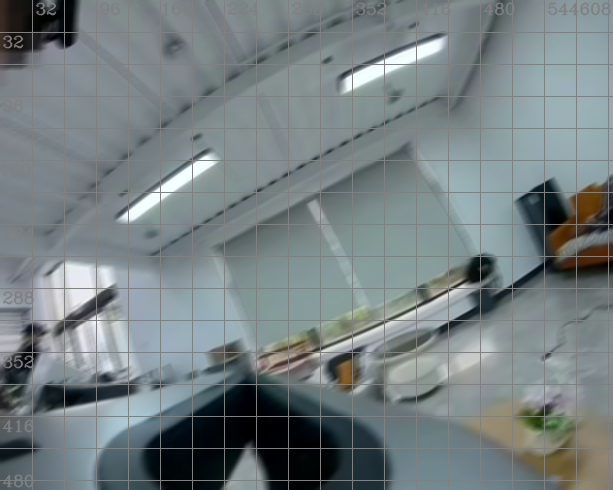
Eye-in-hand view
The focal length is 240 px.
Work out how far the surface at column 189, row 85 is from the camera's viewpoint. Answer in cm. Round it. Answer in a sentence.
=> The camera is separated from the surface at column 189, row 85 by 160cm.
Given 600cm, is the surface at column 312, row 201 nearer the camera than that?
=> Yes.
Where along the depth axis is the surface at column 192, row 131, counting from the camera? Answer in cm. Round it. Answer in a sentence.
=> The surface at column 192, row 131 appears at a camera distance of 184cm.
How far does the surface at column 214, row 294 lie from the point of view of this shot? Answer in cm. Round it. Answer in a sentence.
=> In this image, the depth of the surface at column 214, row 294 is roughly 375cm.
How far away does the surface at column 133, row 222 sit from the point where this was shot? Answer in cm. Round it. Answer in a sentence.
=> The distance from the camera to the surface at column 133, row 222 is 276cm.
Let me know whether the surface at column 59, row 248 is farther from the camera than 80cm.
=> Yes.
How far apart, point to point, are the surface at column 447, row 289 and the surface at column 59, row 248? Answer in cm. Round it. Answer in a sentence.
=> The direct distance between the surface at column 447, row 289 and the surface at column 59, row 248 works out to 533cm.
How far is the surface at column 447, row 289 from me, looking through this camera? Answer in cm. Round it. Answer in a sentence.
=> From where the picture was taken, the surface at column 447, row 289 is about 345cm away.
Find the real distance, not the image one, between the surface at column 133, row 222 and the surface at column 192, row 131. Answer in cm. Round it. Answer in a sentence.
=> The estimated distance from the surface at column 192, row 131 to the surface at column 133, row 222 is 180cm.
